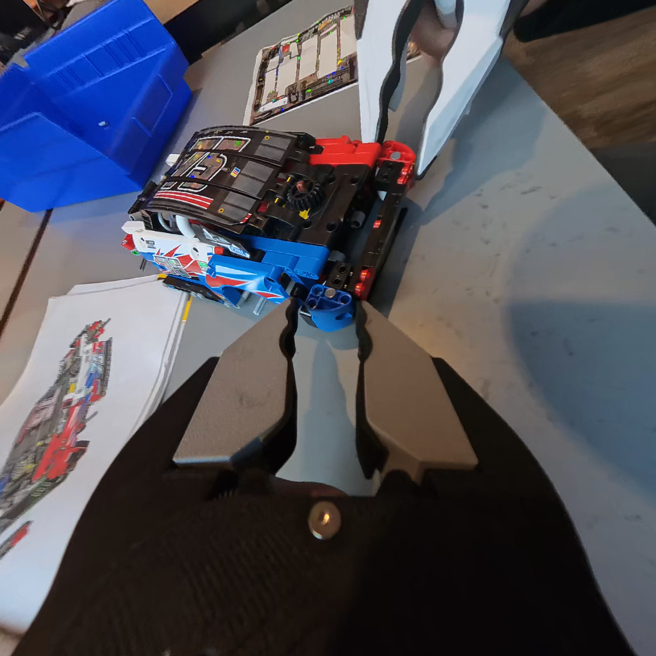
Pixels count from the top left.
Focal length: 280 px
distance from the surface at (146, 498) to the surface at (2, 33) is roughly 91.1 centimeters
Of the surface at (300, 390) and the surface at (429, 417), the one with the larger depth is the surface at (300, 390).
Comparing the surface at (146, 498) with the surface at (2, 33), the object at greater depth is the surface at (2, 33).
The scene depth at the surface at (283, 479) is 15.6 centimeters.
Of the surface at (537, 135) and the surface at (618, 612), the camera is farther from the surface at (537, 135).
Between the surface at (300, 390) and the surface at (537, 135), the distance is 23.0 centimeters.
A string stretched from the surface at (618, 612) to the surface at (429, 417) would measure 11.4 centimeters.
